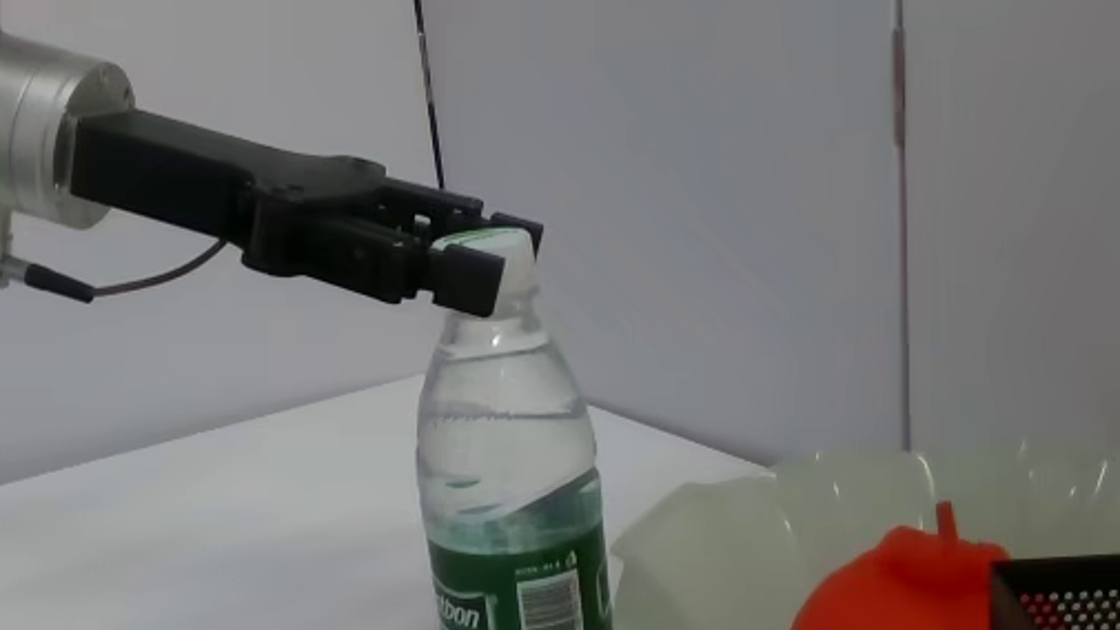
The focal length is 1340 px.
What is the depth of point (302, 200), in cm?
41.0
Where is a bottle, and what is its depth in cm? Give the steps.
Pixel: (511, 489)
Edge pixels: (422, 509), (600, 489)
Apparent span = √((600 - 422)² + (509 - 489)²) = 179 px
Actual span ≈ 5.9 cm
Distance = focal length × actual span / apparent span = 1340 × 5.9 / 179 = 44.2 cm
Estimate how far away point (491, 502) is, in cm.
42.4
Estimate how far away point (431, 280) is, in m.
0.41
